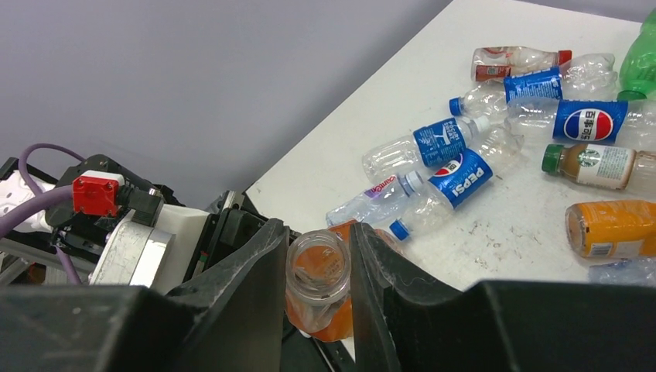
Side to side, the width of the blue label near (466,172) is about 7.4cm.
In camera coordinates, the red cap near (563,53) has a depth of 53.1cm.
